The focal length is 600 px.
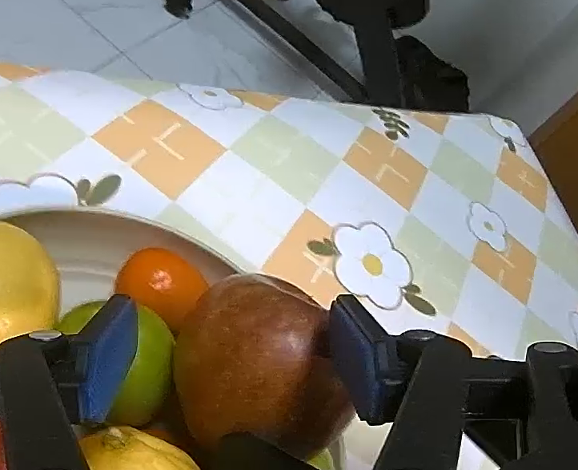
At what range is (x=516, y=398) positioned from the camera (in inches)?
3.68

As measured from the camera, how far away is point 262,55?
3.824 feet

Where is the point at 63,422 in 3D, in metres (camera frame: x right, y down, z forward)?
(-0.030, 0.026, 0.074)

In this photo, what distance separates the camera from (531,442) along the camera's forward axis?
0.241ft

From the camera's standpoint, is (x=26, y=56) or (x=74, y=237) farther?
(x=26, y=56)

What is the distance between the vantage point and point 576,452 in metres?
0.07

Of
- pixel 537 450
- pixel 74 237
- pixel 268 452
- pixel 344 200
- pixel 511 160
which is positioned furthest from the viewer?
pixel 511 160

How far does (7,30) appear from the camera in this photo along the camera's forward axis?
0.90 m

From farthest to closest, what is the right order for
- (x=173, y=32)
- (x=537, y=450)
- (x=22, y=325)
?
(x=173, y=32) > (x=22, y=325) > (x=537, y=450)

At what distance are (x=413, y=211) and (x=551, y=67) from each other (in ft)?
3.16

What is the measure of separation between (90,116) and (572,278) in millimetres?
355

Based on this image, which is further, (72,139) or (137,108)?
(137,108)

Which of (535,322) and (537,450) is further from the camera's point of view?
(535,322)

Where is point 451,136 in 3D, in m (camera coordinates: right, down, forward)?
(0.124, -0.072, 0.439)

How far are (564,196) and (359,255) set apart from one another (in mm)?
566

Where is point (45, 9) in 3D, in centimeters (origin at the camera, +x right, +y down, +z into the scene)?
(-43.6, -40.1, 95.6)

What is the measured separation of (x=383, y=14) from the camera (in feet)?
3.45

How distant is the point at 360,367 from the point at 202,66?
3.358 ft

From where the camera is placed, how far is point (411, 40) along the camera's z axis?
127.8cm

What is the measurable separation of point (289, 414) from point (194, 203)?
0.527ft

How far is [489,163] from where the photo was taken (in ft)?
1.46

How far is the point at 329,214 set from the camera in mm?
331

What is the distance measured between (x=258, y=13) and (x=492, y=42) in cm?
53.2
